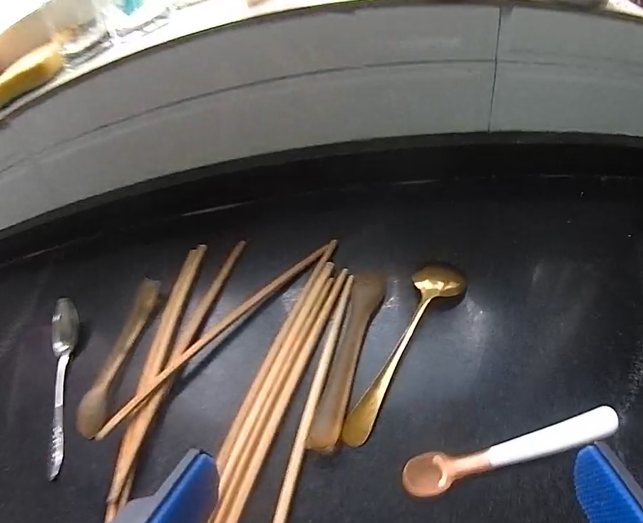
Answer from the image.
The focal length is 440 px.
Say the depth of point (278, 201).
40.8 cm
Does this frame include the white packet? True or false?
false
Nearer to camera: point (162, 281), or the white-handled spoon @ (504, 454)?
the white-handled spoon @ (504, 454)
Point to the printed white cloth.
no printed white cloth in this image
